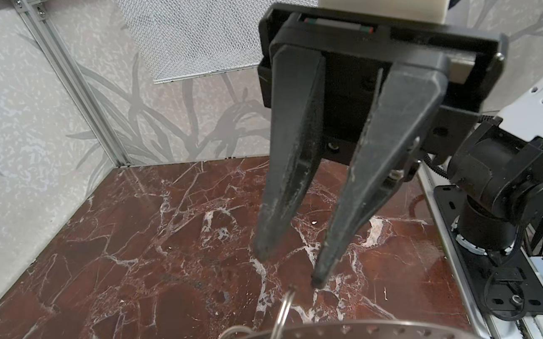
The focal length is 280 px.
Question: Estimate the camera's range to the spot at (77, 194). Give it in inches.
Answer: 26 in.

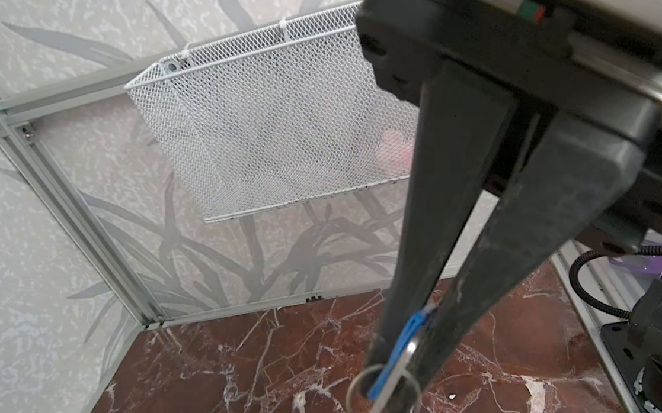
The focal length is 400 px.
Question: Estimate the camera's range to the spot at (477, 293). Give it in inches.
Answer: 3 in.

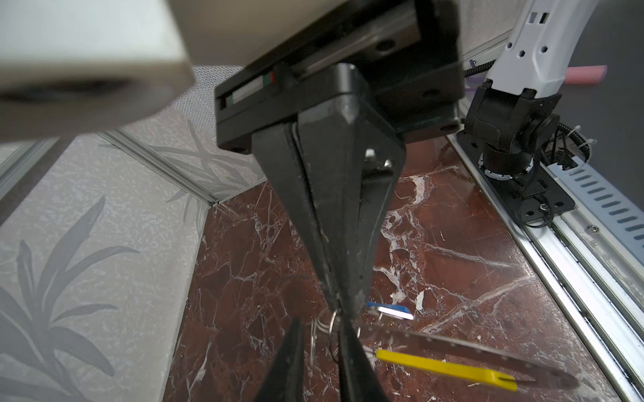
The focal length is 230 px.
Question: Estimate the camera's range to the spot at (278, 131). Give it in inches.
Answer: 3 in.

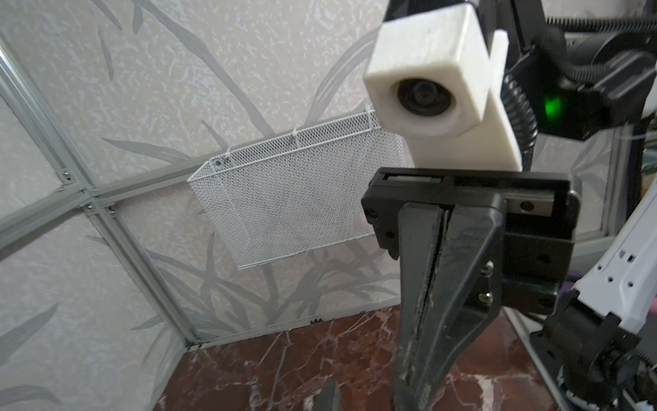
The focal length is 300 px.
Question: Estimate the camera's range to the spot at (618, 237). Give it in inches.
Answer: 12 in.

